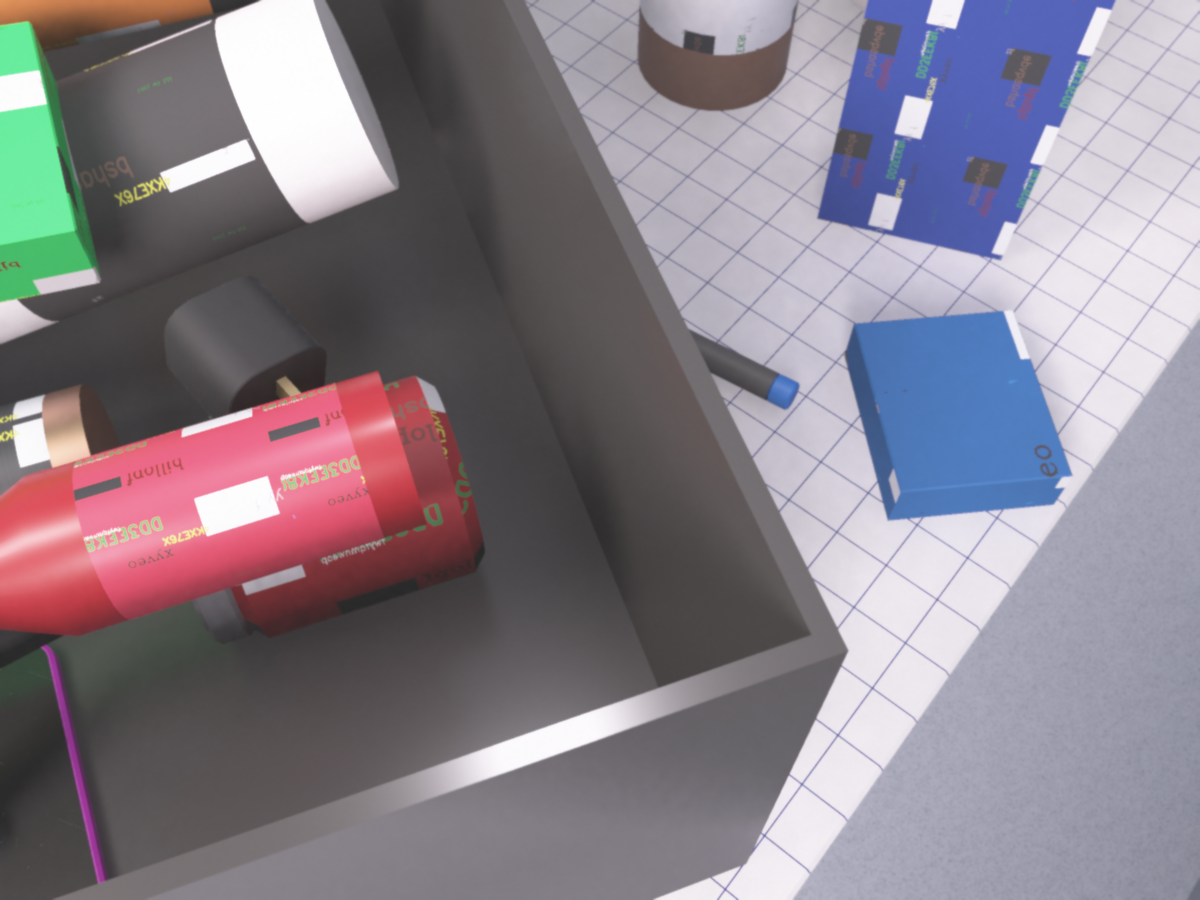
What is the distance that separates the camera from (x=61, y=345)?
1.961 ft

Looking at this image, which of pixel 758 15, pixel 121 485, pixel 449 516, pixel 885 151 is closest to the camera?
pixel 121 485

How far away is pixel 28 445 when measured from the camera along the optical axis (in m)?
0.486

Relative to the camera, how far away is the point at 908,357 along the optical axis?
0.567 meters

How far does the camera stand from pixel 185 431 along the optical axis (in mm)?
402

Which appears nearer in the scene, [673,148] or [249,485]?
[249,485]

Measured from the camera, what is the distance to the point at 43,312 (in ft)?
1.633

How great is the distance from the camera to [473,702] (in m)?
0.504

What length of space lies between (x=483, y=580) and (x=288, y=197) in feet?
0.593

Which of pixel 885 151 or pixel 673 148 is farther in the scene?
pixel 673 148

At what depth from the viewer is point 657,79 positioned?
0.689m

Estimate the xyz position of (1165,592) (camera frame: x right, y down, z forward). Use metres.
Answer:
(0.617, 0.156, 1.326)

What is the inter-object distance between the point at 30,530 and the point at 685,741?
21.8cm

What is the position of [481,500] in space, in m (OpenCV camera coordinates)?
(-0.054, 0.023, 0.554)

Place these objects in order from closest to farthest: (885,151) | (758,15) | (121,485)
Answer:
(121,485), (885,151), (758,15)

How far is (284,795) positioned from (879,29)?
412 millimetres

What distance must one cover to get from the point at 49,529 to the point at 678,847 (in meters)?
0.226

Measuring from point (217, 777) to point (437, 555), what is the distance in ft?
0.417

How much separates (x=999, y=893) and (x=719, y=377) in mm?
802

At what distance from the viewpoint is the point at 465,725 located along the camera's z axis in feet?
1.637

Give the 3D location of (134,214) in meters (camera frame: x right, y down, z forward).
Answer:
(-0.181, -0.092, 0.472)

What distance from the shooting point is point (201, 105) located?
0.463 meters

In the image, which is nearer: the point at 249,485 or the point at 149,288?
the point at 249,485
